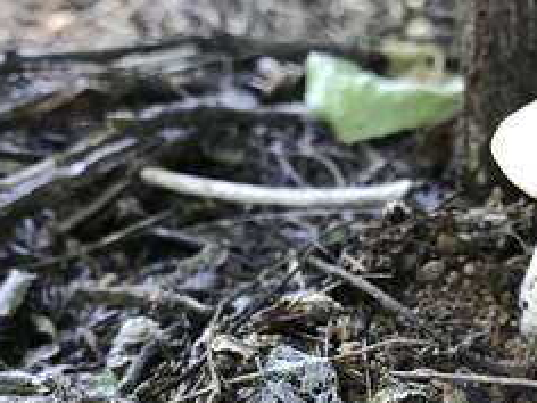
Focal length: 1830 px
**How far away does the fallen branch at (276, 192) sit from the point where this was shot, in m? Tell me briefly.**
The z-distance from the camera to the fallen branch at (276, 192) is 0.480 meters.

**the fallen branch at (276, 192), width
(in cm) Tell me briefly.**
From the image, the width of the fallen branch at (276, 192) is estimated at 0.5 centimeters.

